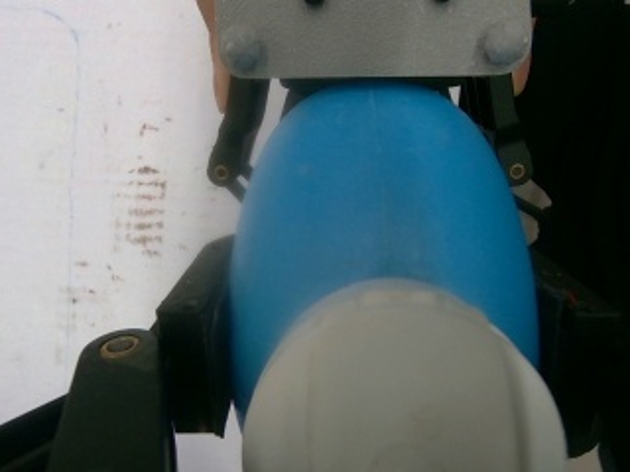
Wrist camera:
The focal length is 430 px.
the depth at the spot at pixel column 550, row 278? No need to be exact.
That's 8 cm.
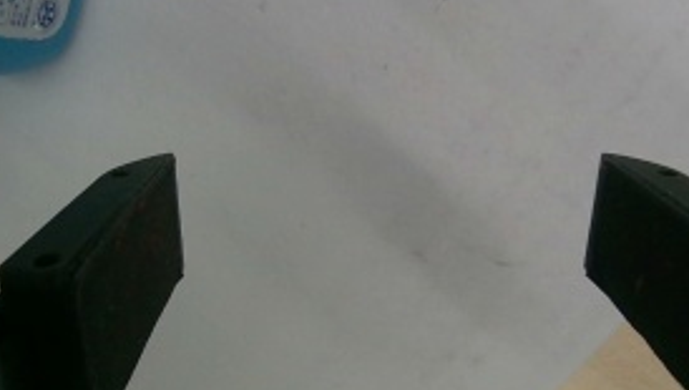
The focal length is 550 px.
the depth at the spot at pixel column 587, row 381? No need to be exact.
That's 19 cm.
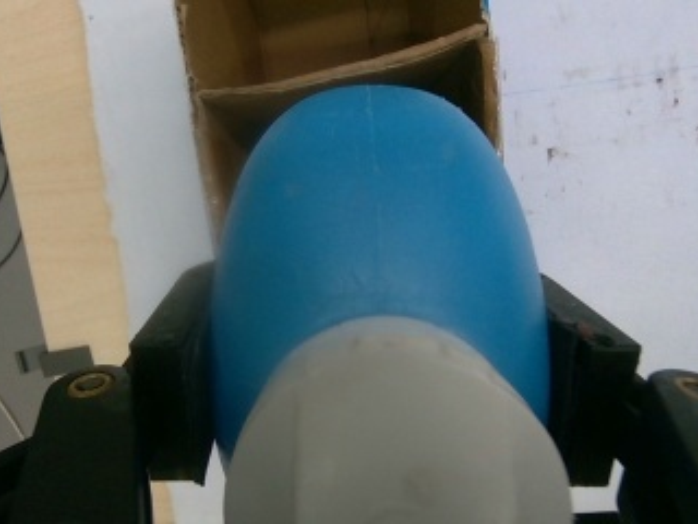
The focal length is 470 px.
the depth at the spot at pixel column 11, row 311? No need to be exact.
That's 92 cm.
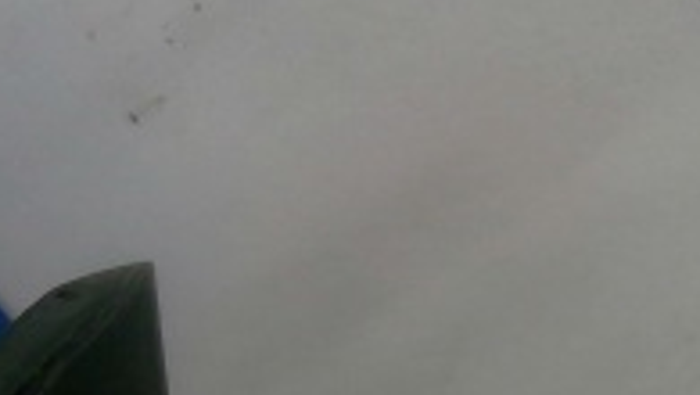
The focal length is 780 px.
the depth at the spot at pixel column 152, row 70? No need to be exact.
That's 20 cm.
